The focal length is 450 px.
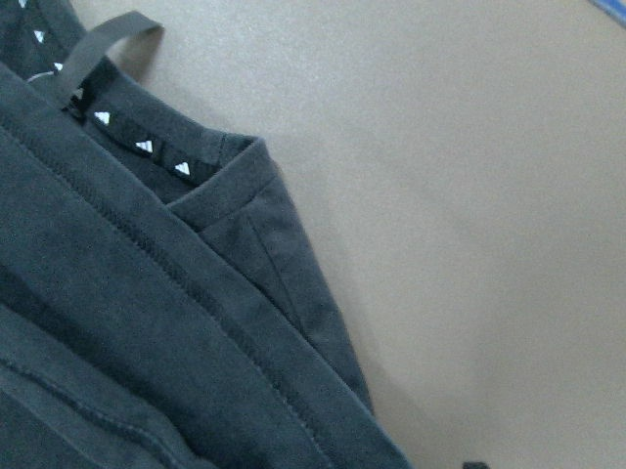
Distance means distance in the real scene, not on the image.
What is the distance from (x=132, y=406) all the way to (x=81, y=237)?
69mm

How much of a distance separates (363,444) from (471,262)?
0.08 meters

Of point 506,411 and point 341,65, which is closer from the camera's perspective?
point 506,411

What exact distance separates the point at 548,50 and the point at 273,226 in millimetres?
130

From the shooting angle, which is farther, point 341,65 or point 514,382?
point 341,65

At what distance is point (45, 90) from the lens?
19.4cm

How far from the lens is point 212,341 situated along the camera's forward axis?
0.559 feet

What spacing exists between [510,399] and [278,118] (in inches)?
5.56

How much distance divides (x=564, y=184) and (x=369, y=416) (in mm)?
115

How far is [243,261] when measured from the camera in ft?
0.56

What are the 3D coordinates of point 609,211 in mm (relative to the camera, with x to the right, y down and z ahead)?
(112, -8, 170)

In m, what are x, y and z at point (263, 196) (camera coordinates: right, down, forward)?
(-0.019, -0.014, 0.172)

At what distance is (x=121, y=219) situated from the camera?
7.03 inches

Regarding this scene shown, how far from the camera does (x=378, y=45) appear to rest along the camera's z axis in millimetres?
188

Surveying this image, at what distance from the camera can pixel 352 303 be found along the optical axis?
176 millimetres

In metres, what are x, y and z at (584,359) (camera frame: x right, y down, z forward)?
(0.099, 0.046, 0.165)

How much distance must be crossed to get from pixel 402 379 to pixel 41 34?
212 mm

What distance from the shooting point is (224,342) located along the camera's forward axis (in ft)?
0.56

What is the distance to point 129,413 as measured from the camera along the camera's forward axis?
0.17 meters

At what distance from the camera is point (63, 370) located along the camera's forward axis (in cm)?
17.2
